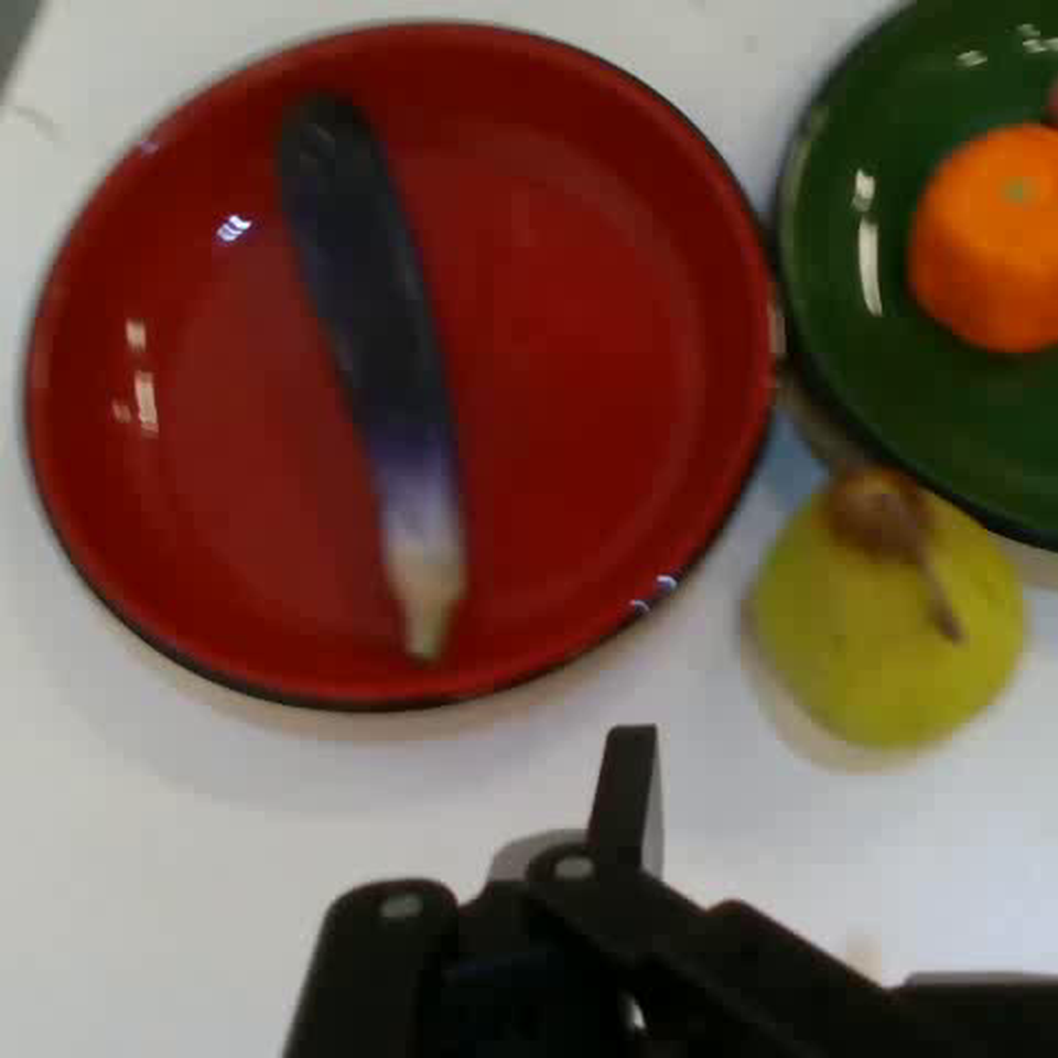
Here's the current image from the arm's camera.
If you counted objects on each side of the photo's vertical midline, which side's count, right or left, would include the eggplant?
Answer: left
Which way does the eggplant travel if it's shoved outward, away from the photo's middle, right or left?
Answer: left
